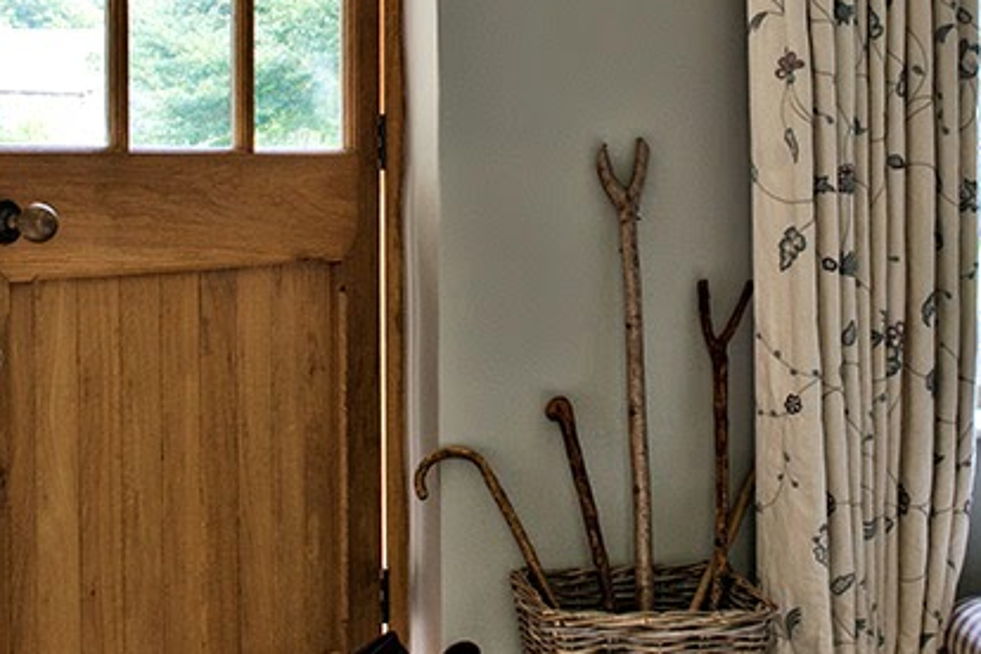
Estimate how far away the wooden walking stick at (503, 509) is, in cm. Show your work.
Endpoints: (412, 476), (555, 597)
Actual size ≈ 31.8 cm
Apparent size = √((555 - 412)² + (597 - 476)²) = 187 px
Focal length ≈ 1980 px
Depth = focal length × actual size / apparent size = 1980 × 31.8 / 187 = 336.7 cm
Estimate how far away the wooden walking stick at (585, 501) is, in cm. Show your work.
Endpoints: (554, 396), (607, 607)
Actual size ≈ 37.3 cm
Apparent size = √((607 - 554)² + (607 - 396)²) = 218 px
Depth = focal length × actual size / apparent size = 1980 × 37.3 / 218 = 338.8 cm
